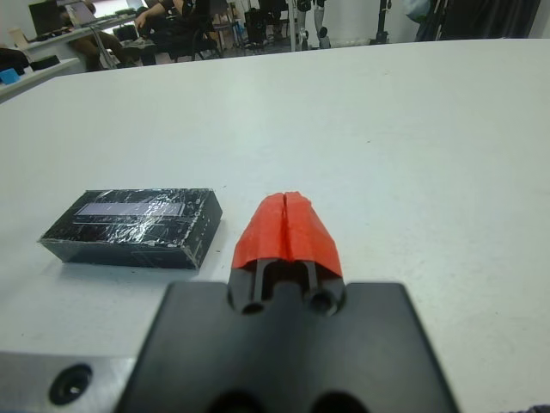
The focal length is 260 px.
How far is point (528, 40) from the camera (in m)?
0.47
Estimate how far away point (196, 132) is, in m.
0.33
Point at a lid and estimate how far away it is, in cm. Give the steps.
Location: (129, 226)
Edges: (48, 229), (216, 229)
Size in the image = 216 − 48 = 168 px
Actual size ≈ 11.7 cm
Distance from the camera = focal length × actual size / size in the image = 260 × 11.7 / 168 = 18.1 cm
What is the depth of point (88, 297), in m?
0.16
